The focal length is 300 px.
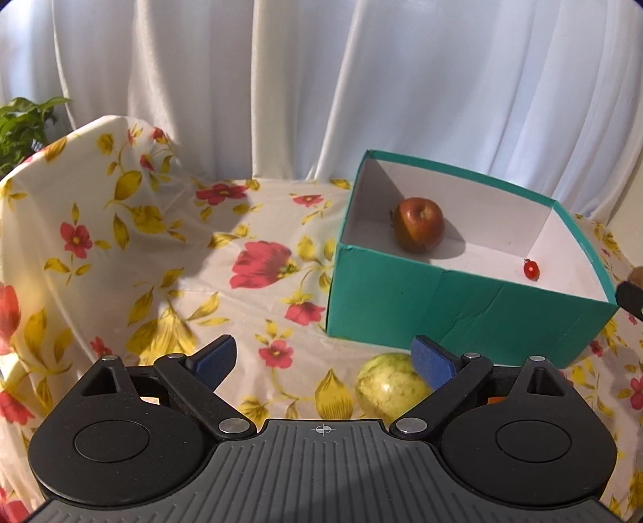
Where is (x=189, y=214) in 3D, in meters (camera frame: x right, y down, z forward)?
(-0.193, -0.075, 0.405)

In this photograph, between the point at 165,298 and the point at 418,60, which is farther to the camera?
the point at 418,60

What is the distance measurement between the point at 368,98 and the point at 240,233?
27.1 cm

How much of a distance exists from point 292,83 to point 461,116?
27.9cm

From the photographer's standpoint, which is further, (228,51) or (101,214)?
(228,51)

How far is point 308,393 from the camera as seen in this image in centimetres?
23.5

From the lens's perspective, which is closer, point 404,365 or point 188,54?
point 404,365

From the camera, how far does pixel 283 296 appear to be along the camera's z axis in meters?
0.312

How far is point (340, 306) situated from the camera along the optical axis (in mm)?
246

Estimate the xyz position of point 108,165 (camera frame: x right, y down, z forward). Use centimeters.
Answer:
(-25.6, -12.1, 28.0)

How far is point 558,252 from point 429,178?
0.207m

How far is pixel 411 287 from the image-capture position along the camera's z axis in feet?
0.700

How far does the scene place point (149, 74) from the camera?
33.9 centimetres

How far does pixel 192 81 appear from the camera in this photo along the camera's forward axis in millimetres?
383

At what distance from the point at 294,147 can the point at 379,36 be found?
0.732ft

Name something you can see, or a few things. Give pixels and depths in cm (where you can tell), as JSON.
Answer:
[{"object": "flowered cloth", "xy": [169, 258], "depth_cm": 33.3}, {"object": "teal box", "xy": [462, 310], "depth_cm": 21.6}, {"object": "green plant", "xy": [22, 125]}, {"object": "red apple", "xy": [419, 230], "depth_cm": 34.5}, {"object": "yellow-green fruit", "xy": [388, 386], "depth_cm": 18.8}, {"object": "small red cherry tomato", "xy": [531, 268], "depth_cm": 34.8}]

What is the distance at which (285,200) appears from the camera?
45.3 centimetres

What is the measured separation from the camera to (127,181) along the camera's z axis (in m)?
0.320
